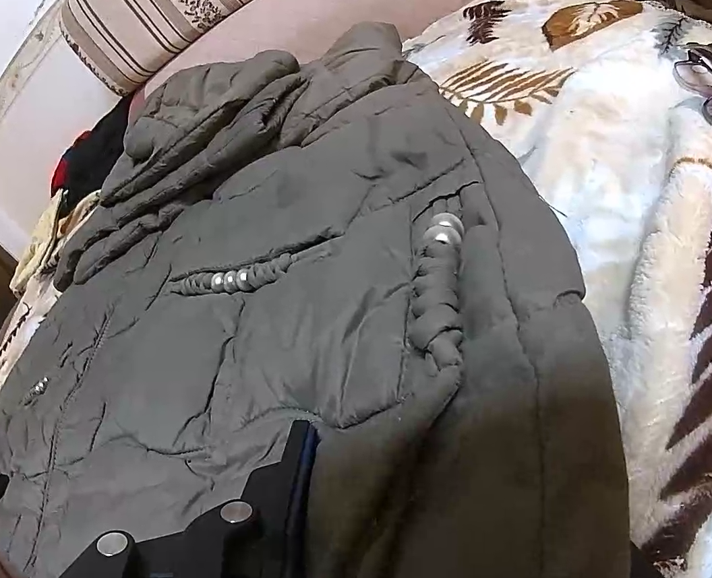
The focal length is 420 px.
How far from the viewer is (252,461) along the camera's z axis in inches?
4.73

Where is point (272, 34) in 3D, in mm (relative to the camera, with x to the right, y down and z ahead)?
(-141, -437, 599)

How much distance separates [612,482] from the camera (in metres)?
0.07

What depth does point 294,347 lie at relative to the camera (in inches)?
5.67

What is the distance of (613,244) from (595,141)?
0.07 meters

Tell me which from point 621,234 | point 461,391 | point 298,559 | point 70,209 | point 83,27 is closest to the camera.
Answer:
point 298,559

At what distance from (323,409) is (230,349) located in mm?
61

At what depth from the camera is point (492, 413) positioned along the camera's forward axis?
0.09 metres

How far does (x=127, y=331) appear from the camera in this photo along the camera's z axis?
0.23 meters

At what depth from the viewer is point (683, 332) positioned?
8.3 cm

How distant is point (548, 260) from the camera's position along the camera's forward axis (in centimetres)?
11.5

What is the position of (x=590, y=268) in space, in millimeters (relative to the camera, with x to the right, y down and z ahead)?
(79, -8, 124)

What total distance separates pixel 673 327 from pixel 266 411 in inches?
5.00

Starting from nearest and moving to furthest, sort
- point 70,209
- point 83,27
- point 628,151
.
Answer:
point 628,151, point 83,27, point 70,209

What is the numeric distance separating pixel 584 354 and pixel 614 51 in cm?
28.0

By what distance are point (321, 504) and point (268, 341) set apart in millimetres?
79

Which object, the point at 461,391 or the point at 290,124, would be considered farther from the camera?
the point at 290,124

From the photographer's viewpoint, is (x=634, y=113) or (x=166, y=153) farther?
(x=166, y=153)

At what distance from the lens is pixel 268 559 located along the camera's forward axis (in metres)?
0.07

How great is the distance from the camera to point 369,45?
35.5cm

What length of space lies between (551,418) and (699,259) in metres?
0.07

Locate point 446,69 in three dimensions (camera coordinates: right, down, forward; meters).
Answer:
(0.086, -0.212, 0.351)

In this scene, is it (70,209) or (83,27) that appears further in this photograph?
(70,209)
